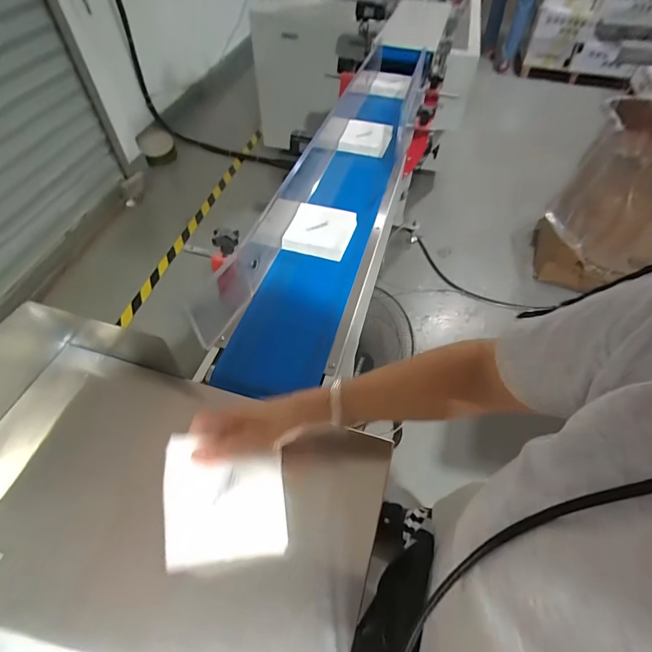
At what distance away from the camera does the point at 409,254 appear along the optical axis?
195.7 centimetres

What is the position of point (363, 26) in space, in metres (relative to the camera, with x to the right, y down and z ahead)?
(0.151, -1.210, 1.514)

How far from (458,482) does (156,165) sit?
239.9cm

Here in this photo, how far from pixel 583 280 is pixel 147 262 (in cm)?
244.1

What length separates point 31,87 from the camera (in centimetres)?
155.5

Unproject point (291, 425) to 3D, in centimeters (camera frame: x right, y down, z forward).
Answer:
(-3.8, 10.9, 41.1)

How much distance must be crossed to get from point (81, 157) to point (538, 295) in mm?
2365

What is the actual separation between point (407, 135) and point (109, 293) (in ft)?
6.617

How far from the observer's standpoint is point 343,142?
92.9 centimetres

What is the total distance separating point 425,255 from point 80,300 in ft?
6.429

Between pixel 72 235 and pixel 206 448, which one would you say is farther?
pixel 72 235

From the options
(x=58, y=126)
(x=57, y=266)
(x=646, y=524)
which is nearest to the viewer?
(x=646, y=524)

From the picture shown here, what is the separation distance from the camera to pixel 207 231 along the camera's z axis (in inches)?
84.49

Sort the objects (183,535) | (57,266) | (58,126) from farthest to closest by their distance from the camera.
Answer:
(57,266), (58,126), (183,535)

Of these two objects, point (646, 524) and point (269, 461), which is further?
point (269, 461)

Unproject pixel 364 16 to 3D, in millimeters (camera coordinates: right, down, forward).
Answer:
(150, -1221, 1479)

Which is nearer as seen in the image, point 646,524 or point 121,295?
point 646,524

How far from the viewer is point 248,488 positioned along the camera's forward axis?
39.3 centimetres

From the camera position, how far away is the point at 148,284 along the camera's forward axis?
1.860 metres

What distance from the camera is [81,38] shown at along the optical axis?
1745 mm

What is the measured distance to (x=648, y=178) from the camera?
131.0cm

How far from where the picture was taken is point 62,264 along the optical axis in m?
2.012

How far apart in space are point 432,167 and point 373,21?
0.870 metres
